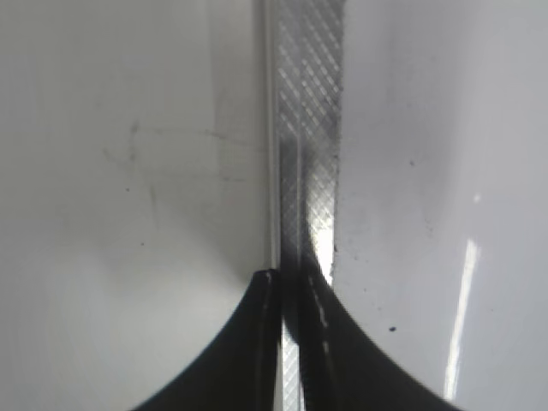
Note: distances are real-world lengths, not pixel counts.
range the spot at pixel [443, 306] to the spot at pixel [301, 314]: 0.07 metres.
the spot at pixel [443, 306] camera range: 0.14 metres.
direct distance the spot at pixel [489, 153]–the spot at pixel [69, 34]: 0.12 metres.
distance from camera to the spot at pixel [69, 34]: 0.10 metres.
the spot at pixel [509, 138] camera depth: 0.12 metres.
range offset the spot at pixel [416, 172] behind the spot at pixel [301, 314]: 0.03 metres.
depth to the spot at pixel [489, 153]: 0.12 metres.
